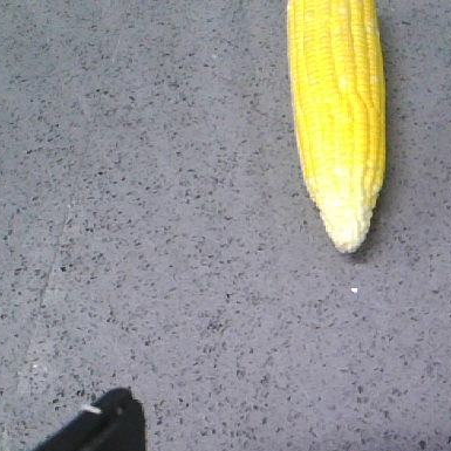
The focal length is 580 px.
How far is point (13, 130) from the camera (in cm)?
33.2
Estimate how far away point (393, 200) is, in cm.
30.0
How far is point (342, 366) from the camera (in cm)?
25.4
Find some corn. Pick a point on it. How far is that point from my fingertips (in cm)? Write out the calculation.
Where the fingertips would meet: pixel (318, 425), depth ≈ 11.7 cm
Corn: pixel (334, 34), depth ≈ 29.8 cm
Forward = object depth − fingertip depth = 29.8 − 11.7 = 18.1 cm
Right of the fingertips ≈ 1.3 cm
Down from the fingertips ≈ -15.2 cm
Distance = √(forward² + right² + down²) = √(18.1² + 1.3² + (-15.2)²) = 23.7 cm
